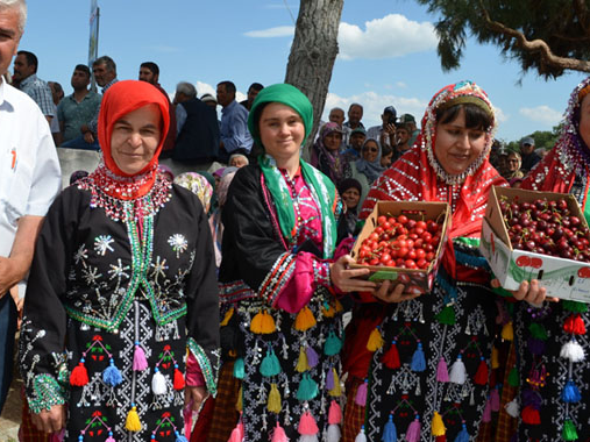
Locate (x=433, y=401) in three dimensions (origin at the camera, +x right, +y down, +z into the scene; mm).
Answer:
(656, 861, 2808)

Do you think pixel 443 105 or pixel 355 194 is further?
pixel 355 194

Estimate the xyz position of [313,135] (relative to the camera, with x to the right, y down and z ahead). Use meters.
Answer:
(0.20, -0.96, 6.51)

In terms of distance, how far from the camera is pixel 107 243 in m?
2.31

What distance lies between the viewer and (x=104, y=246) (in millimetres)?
2304

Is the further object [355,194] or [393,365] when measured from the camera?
[355,194]

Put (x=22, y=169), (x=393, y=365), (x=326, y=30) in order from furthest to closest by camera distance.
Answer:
(x=326, y=30), (x=393, y=365), (x=22, y=169)

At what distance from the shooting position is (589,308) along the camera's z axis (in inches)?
107

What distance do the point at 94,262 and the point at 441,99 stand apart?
1.81 m

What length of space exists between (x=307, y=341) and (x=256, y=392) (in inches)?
14.1

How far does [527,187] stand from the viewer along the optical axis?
9.98 feet

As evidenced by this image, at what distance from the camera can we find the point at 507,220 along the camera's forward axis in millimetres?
2585

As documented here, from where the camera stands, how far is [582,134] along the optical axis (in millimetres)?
2836

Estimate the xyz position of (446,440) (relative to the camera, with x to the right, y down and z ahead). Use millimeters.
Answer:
(727, 1059, 2854)

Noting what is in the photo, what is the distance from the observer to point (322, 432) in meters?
2.93

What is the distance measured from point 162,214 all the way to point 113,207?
0.21 meters

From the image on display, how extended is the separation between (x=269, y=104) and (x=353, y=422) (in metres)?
1.63

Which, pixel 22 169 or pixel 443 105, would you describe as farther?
pixel 443 105

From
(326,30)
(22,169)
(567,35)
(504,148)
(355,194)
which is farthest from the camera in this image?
(567,35)

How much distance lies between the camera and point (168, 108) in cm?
248

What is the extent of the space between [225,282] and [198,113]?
18.0 feet

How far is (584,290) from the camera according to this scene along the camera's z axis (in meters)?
2.36

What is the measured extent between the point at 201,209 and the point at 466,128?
4.29ft
